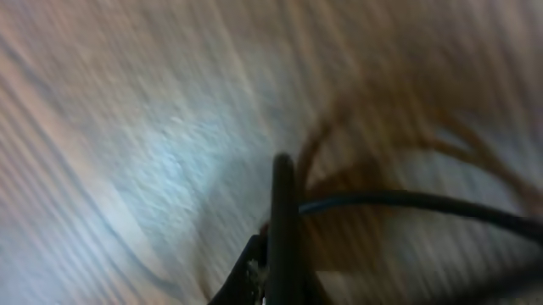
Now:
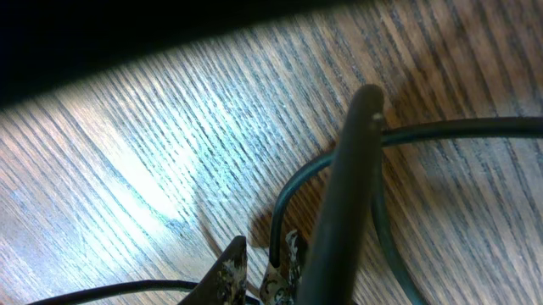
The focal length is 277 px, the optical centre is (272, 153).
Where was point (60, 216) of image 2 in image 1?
[40, 263]
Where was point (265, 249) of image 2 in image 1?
on the gripper
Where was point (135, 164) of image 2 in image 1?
[132, 225]
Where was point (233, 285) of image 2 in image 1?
on the gripper
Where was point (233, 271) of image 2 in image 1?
on the gripper
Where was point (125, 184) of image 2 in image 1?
[118, 241]
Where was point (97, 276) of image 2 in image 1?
out of view
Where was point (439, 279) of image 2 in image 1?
out of view
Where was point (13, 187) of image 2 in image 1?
out of view
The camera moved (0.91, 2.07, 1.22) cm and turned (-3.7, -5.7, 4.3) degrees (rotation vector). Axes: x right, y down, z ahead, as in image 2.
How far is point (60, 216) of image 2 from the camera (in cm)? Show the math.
Match in image 1: (40, 263)
Lens distortion: small
Without the rotation = (40, 263) rotated by (3.7, 5.7, -4.3) degrees = (95, 250)
Shift in x = 95 - 60 = 35 px
Pixels from centre = 95 - 272 = -177 px
Depth = (focal length * move right - pixels from centre * move ahead) / shift = (277 * 0.91 - (-177) * 1.22) / 35 = (252.07 - (-215.94)) / 35 = 468.01 / 35 = 13.4 cm
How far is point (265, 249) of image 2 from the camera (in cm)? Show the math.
Match in image 1: it moves with the camera, so can't triangulate
Estimated depth ≈ 8.1 cm
